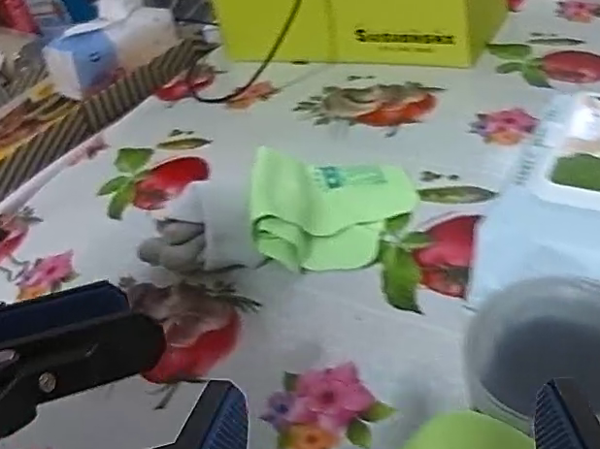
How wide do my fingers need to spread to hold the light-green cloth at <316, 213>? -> 0.084 m
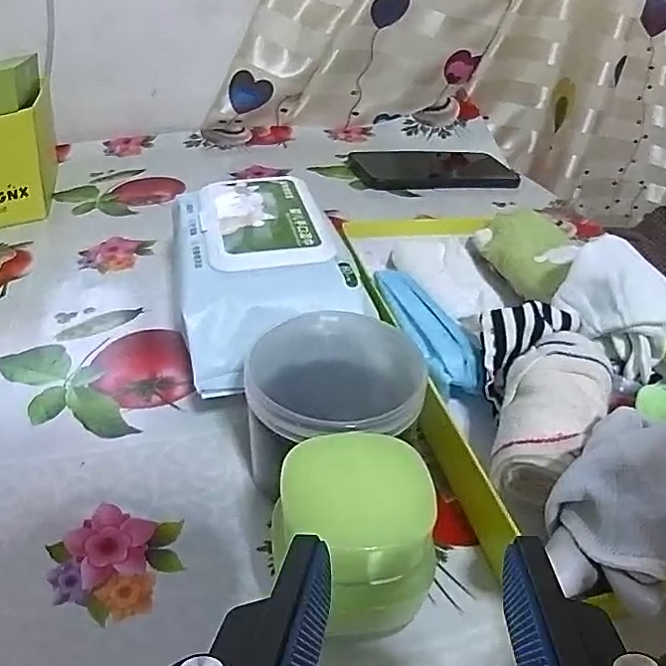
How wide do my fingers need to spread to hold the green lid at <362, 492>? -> 0.047 m
